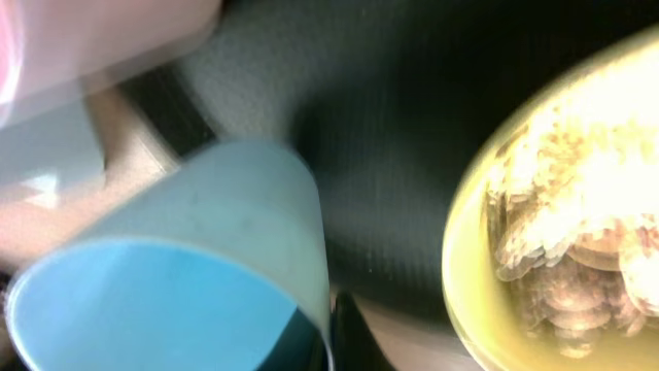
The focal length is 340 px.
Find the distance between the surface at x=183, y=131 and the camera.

I'd estimate 188 millimetres.

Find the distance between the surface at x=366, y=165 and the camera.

I'd estimate 159 millimetres.

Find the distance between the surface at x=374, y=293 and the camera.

I'd estimate 193 millimetres.

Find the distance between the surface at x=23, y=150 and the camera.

I'd estimate 180 millimetres.

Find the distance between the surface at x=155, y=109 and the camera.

I'd estimate 190 millimetres.

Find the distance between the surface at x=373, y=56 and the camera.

I'd estimate 134 millimetres.

